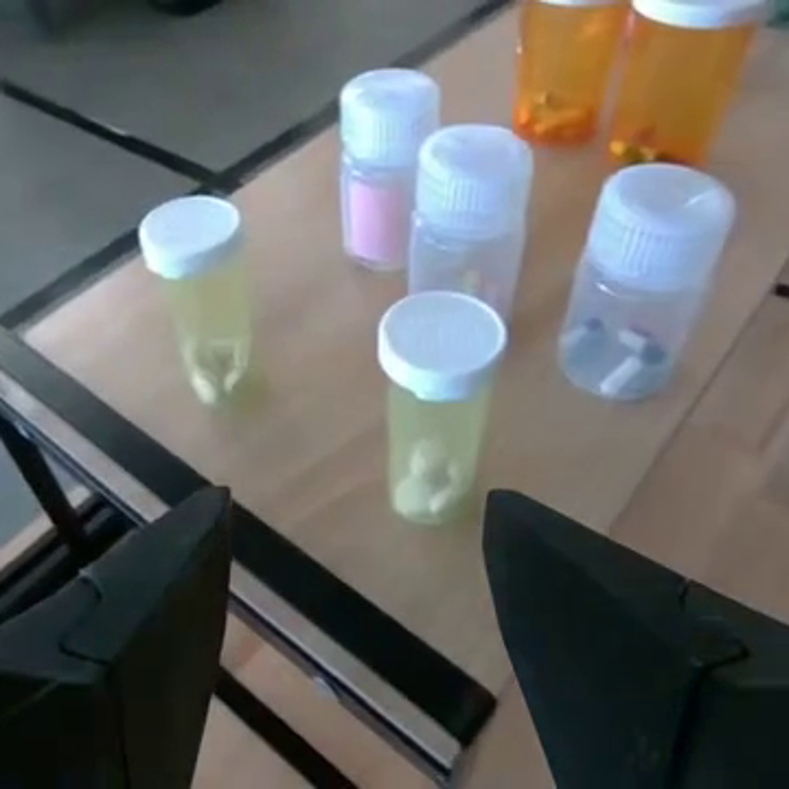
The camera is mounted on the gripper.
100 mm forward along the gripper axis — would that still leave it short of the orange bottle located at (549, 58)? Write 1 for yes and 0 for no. 1
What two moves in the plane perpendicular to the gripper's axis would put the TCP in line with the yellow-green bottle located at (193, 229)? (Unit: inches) Move the gripper 1.6 in to the left and 1.3 in up.
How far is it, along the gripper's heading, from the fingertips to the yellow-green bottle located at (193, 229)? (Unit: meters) That'd be 0.092 m.
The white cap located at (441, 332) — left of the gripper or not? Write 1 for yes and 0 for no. 0
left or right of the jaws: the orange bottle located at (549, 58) Should be right.
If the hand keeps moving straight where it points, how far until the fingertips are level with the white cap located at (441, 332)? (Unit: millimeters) Roughly 50 mm.
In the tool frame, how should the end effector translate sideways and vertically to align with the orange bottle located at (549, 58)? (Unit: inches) To line the gripper up with the orange bottle located at (549, 58) in its own frame, it should move 3.4 in to the right and 3.5 in up.
